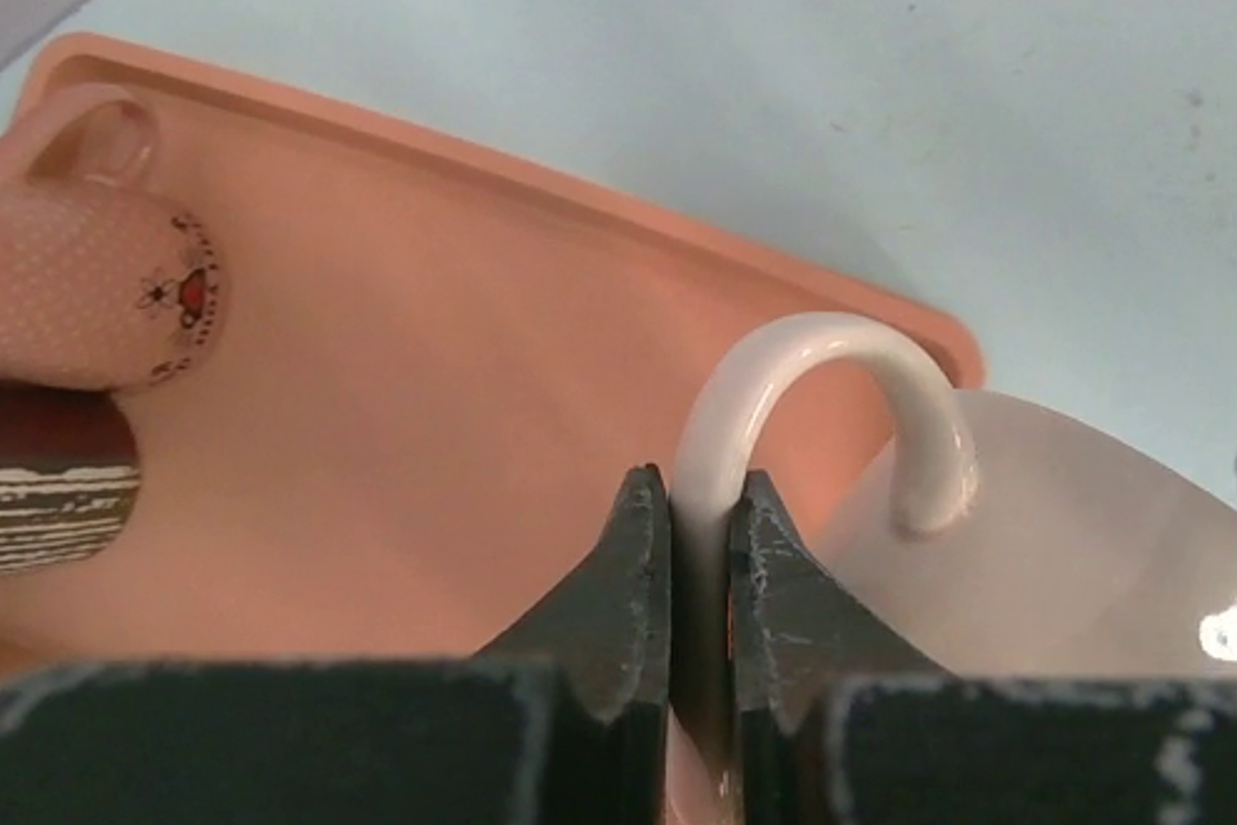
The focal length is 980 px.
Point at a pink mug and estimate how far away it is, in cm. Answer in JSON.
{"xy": [61, 277], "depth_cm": 27.2}
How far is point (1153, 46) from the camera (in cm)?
32.5
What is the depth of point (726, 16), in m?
0.337
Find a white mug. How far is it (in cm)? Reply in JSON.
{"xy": [1016, 539], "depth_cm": 13.9}
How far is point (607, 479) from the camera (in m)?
0.328
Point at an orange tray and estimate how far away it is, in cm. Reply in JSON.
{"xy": [472, 332], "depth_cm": 33.2}
